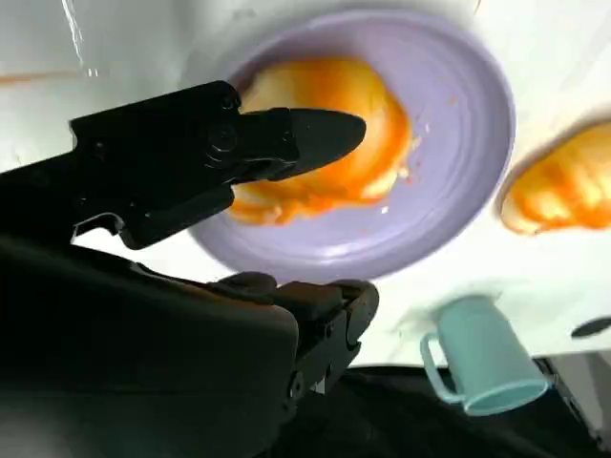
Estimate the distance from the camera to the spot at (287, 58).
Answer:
Roughly 168mm from the viewpoint.
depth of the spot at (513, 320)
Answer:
The camera is 435mm from the spot at (513, 320).
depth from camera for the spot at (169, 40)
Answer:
Somewhere near 171mm.
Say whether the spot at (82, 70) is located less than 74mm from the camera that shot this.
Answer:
no
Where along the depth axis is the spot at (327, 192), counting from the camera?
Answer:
The camera is 200mm from the spot at (327, 192).
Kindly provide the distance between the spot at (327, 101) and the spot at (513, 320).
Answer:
Estimated: 389mm.
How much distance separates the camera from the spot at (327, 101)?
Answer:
Somewhere near 170mm.
